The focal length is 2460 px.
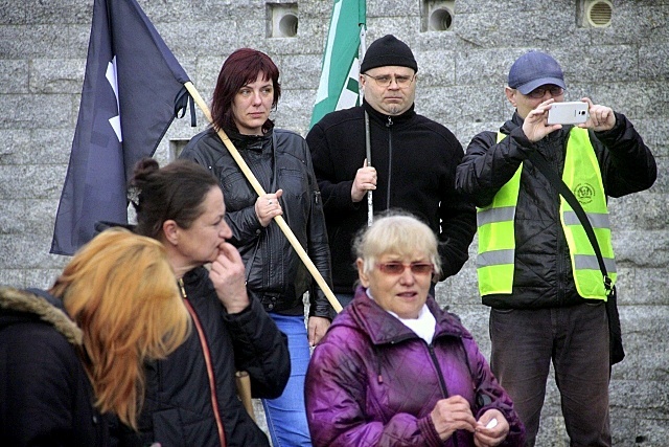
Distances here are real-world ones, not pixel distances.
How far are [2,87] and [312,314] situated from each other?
18.0ft

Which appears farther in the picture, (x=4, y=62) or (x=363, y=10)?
(x=4, y=62)

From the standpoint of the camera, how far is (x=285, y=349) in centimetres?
812

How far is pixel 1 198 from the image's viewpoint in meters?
15.9

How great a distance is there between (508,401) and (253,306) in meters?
1.00

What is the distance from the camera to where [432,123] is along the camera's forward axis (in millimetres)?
12039

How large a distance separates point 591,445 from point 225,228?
11.1 ft

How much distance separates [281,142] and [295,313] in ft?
2.58

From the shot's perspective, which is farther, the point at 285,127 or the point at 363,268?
the point at 285,127

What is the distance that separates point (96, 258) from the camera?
22.5ft

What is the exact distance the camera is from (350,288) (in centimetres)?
1148

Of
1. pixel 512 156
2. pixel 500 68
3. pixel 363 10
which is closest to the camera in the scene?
pixel 512 156

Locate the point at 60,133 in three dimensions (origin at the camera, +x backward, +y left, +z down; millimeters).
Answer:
(-15914, 1772, -581)

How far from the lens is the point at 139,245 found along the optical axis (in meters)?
6.98

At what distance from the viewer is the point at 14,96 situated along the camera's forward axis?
1595 cm

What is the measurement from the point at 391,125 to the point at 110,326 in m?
5.23

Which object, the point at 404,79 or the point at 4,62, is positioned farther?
the point at 4,62

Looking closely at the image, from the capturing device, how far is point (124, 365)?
6.79m

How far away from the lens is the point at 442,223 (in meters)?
12.0

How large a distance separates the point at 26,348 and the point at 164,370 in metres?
1.30

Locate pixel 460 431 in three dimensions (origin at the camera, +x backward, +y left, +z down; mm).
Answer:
(-8016, -410, 677)

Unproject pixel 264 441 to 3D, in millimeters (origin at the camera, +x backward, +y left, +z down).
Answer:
(-7918, 223, 699)

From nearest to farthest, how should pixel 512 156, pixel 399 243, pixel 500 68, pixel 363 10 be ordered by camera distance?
1. pixel 399 243
2. pixel 512 156
3. pixel 363 10
4. pixel 500 68
